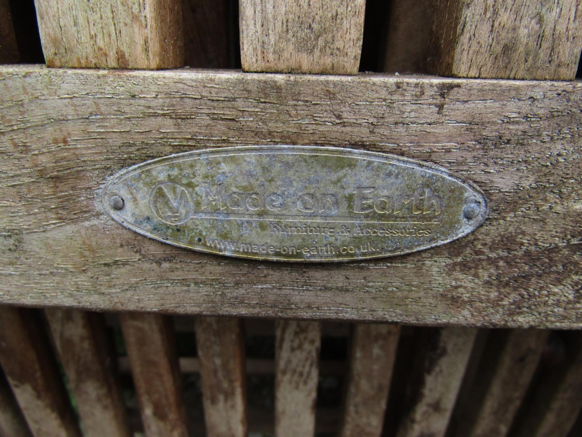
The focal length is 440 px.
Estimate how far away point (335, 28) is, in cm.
8.5
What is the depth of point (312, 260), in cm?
9.6
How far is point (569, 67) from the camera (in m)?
0.086
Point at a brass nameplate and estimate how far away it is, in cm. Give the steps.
Pixel: (294, 204)
Edge pixels: (102, 195), (486, 207)
Size in pixels = sqrt((486 - 102)**2 + (207 - 195)**2) = 384 px
Real size ~ 8.0 cm
Distance = focal length * real size / size in pixels = 440 * 8.0 / 384 = 9.2 cm
